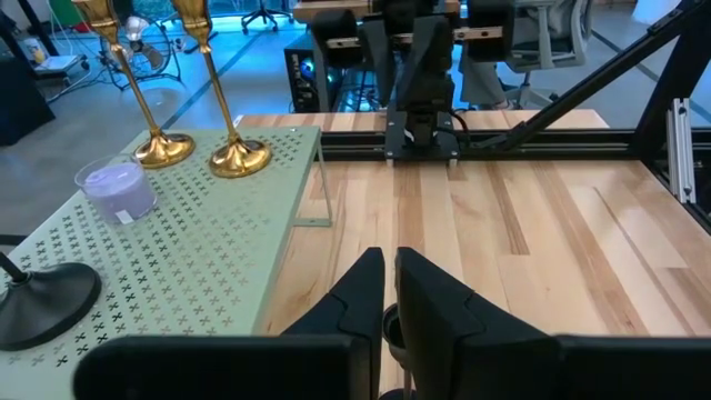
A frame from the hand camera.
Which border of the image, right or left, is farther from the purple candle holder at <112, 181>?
Right.
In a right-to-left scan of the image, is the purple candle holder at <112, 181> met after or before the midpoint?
After.
